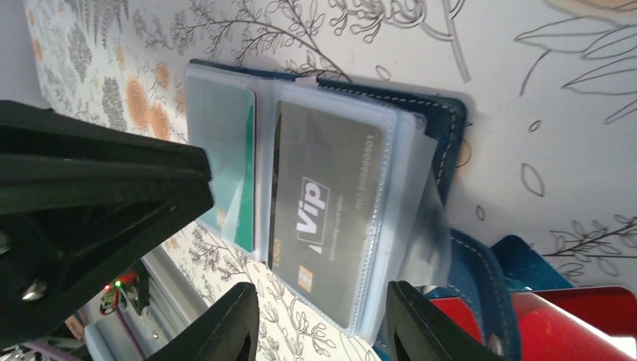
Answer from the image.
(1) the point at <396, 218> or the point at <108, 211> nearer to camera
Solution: the point at <396, 218>
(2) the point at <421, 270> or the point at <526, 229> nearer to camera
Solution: the point at <526, 229>
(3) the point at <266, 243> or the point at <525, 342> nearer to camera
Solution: the point at <525, 342>
